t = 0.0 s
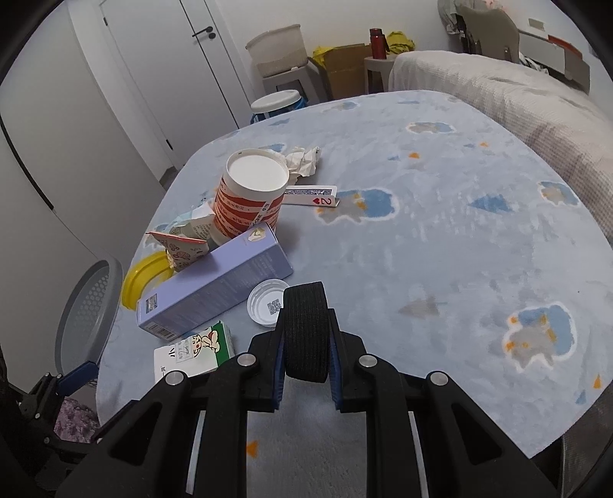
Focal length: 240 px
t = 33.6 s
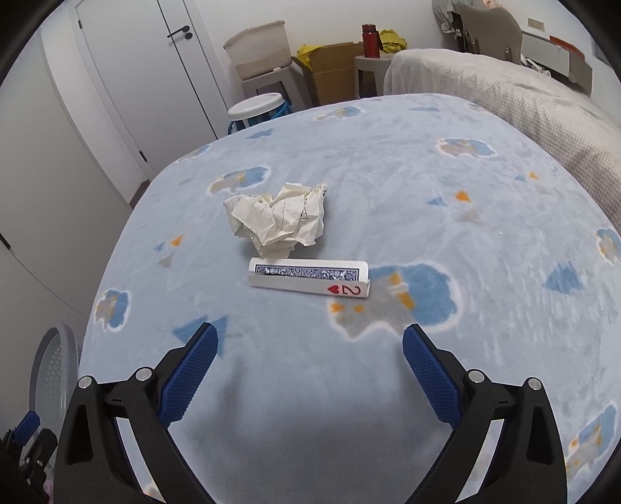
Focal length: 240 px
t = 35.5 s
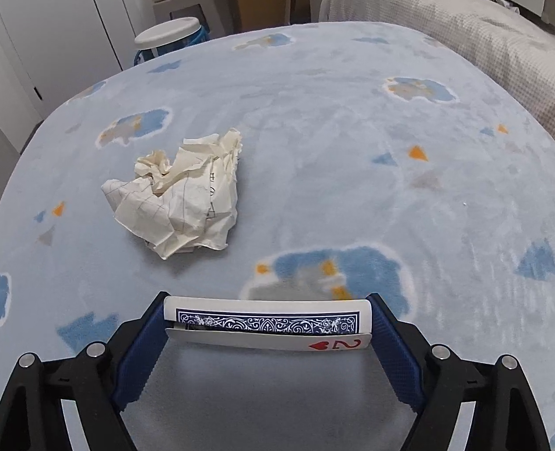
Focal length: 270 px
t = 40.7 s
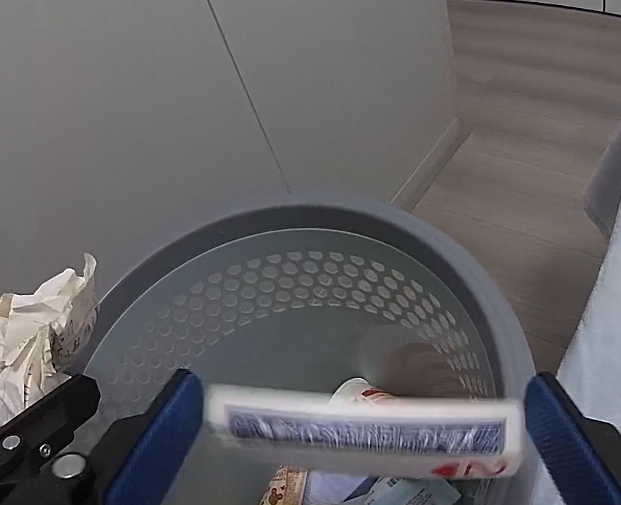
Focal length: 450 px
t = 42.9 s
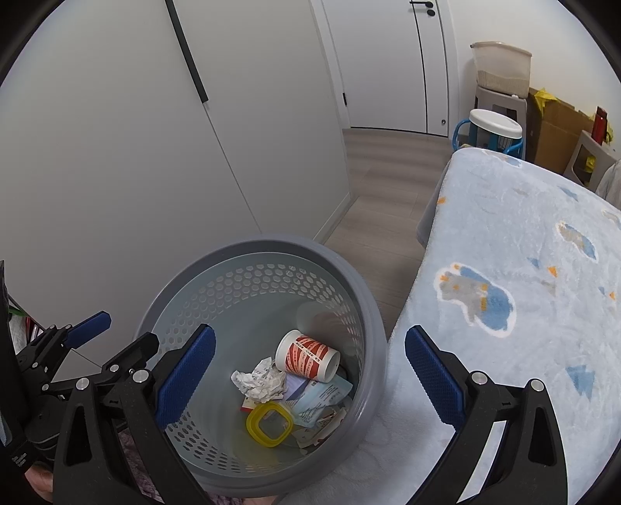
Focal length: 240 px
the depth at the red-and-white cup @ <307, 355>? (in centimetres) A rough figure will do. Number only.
32
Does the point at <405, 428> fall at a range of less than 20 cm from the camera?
Yes.
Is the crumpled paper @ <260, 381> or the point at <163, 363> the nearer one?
point at <163, 363>
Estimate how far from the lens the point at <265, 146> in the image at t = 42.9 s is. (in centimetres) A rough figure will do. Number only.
54
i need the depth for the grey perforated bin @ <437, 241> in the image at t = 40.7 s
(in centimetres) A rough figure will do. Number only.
21
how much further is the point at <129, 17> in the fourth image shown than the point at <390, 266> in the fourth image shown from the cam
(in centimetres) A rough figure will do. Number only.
12
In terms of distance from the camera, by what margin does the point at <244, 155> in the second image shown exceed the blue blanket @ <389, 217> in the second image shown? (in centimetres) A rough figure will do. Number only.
14
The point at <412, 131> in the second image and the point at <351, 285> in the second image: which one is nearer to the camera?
point at <351, 285> in the second image
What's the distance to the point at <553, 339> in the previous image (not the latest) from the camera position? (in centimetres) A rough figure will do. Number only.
62
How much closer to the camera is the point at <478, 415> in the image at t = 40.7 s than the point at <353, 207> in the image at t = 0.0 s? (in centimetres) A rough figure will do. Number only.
14
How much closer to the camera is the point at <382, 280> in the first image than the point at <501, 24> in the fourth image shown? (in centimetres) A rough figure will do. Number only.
120
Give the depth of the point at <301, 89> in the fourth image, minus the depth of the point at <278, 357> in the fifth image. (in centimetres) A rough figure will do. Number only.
24
